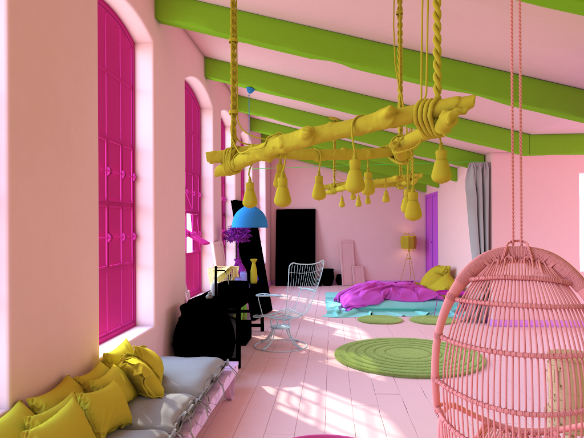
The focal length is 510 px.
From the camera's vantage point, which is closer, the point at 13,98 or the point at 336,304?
the point at 13,98

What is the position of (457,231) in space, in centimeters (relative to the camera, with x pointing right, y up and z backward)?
(356, -14, -1091)

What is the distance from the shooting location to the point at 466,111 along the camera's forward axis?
2348 millimetres

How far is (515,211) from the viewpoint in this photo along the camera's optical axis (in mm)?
8495

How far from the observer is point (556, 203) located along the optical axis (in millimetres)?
8444

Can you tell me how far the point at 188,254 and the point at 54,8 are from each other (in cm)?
421

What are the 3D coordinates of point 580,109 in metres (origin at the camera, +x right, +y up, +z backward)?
(2.76, 1.10, -4.84)

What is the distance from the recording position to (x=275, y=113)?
9.14 metres

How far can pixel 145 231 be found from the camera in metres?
5.14

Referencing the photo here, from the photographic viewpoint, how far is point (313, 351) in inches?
272

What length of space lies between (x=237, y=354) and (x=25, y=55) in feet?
13.6

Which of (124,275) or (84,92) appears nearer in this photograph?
(84,92)

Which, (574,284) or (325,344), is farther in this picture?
(325,344)

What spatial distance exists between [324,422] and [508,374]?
2.59m

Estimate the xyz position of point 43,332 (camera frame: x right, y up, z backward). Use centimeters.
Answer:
(-154, -67, -314)

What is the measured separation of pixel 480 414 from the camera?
4.58 meters

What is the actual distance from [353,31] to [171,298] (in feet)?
11.2

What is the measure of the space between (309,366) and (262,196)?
8152 mm

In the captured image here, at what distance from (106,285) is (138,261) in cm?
65

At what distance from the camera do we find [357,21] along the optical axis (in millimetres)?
4643

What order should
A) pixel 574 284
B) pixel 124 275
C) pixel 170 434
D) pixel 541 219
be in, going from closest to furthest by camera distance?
pixel 574 284, pixel 170 434, pixel 124 275, pixel 541 219

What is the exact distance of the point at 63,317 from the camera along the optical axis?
3378 mm

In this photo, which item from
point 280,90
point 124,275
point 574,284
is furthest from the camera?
point 280,90
